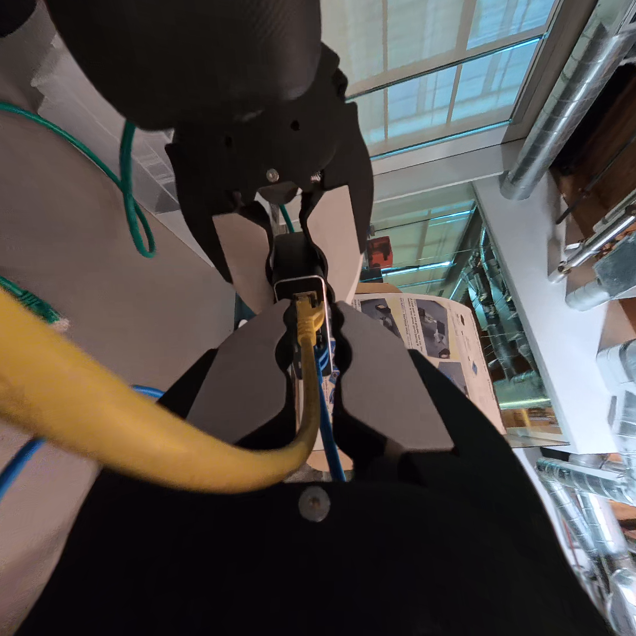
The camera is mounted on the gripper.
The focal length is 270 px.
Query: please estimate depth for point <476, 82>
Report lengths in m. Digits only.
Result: 2.61
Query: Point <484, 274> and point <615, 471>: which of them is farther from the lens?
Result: point <484, 274>
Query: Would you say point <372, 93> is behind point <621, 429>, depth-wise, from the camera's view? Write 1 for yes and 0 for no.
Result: 1
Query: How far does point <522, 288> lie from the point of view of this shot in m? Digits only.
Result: 2.64
